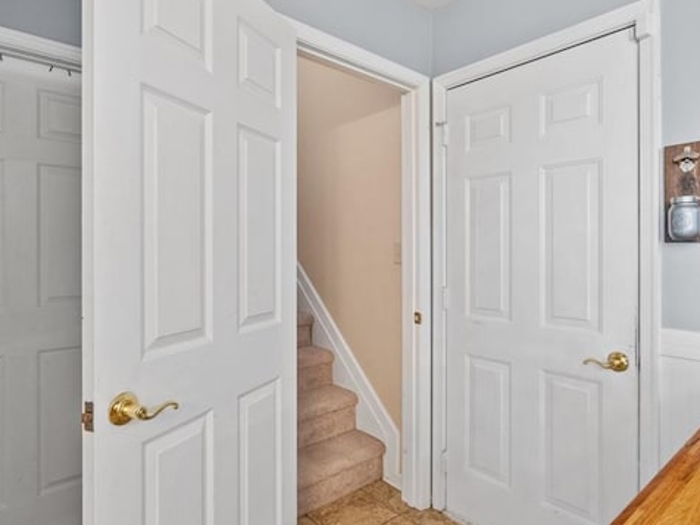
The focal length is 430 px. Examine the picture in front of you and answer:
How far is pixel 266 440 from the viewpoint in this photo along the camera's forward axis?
4.63 ft

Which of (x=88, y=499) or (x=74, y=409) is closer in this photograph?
(x=88, y=499)

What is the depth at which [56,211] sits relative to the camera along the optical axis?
1.93m

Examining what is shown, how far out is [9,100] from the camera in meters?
1.81

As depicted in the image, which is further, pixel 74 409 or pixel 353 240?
pixel 353 240

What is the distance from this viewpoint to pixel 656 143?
139 cm

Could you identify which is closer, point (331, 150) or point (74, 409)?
point (74, 409)

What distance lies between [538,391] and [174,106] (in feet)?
5.43

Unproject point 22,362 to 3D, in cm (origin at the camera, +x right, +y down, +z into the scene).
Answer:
(-138, 42, 188)

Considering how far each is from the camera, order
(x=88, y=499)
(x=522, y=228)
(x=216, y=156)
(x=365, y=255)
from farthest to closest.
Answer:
(x=365, y=255) → (x=522, y=228) → (x=216, y=156) → (x=88, y=499)

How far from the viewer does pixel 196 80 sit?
113 cm

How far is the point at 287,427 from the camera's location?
150 cm

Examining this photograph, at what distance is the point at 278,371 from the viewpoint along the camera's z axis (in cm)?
146

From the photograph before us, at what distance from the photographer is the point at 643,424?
4.77ft

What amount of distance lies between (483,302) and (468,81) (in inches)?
39.8

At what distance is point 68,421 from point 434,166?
204cm

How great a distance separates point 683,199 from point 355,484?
1.99m

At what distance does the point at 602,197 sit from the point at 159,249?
1.47 meters

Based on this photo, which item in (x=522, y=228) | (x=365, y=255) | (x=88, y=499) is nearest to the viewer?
(x=88, y=499)

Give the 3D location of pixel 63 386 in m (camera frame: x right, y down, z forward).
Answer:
(-1.27, 0.55, 1.97)

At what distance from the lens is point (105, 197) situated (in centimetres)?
93

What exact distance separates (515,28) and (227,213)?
1.47 m

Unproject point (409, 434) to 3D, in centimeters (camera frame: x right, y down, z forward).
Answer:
(30, 86, 216)
